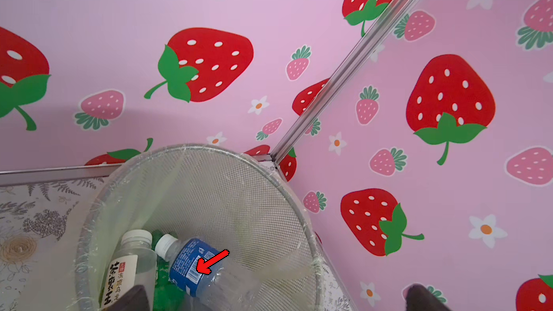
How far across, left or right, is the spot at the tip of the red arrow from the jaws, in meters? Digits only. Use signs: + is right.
-0.099
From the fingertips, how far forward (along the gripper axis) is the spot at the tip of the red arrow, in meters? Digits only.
0.159
